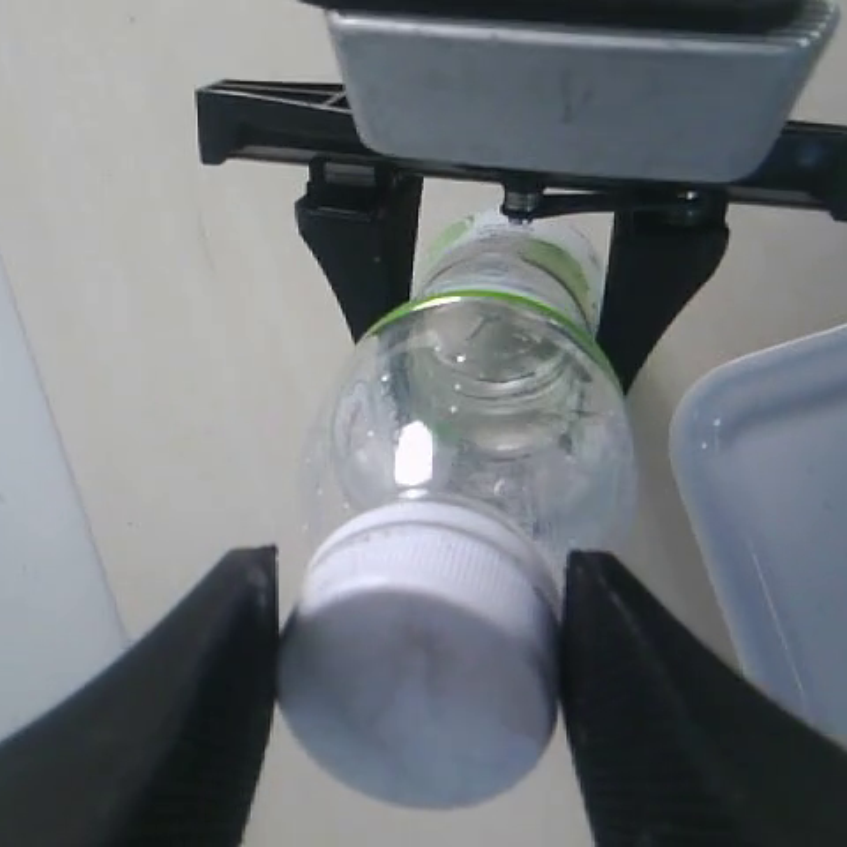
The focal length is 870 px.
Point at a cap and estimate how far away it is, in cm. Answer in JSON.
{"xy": [456, 680], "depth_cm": 8.3}
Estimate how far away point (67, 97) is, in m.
0.465
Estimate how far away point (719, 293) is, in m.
0.302
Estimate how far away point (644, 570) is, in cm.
31.9
